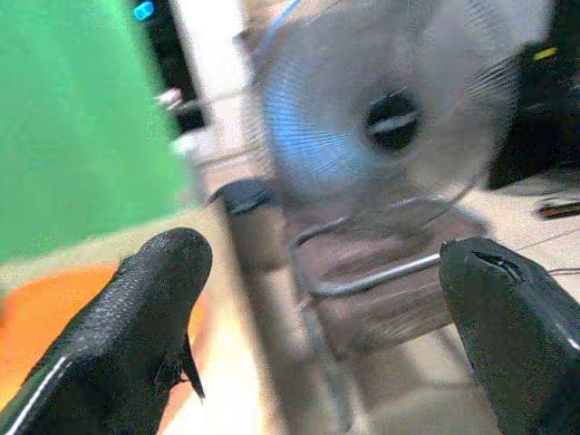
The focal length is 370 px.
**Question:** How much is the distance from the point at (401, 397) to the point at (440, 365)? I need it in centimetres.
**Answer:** 12.8 centimetres

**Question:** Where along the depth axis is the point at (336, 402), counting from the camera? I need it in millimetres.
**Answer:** 847 millimetres

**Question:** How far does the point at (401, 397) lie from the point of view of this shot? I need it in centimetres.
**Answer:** 85.2 centimetres

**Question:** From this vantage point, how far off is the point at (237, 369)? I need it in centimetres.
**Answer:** 25.5 centimetres

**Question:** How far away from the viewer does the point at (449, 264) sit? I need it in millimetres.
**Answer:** 95 millimetres

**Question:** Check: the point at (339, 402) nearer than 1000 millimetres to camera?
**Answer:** Yes

